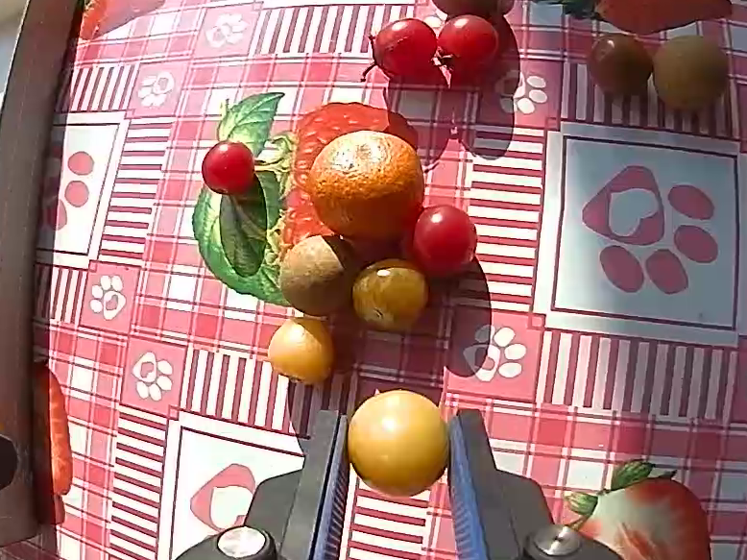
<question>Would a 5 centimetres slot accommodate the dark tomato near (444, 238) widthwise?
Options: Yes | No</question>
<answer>Yes</answer>
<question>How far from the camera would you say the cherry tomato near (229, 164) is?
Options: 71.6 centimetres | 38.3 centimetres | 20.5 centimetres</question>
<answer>20.5 centimetres</answer>
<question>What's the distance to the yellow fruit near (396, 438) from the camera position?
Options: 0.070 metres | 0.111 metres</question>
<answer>0.111 metres</answer>
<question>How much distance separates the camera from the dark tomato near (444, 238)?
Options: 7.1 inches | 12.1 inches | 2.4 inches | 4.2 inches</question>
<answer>7.1 inches</answer>
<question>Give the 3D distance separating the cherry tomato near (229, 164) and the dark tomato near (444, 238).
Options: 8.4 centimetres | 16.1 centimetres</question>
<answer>8.4 centimetres</answer>
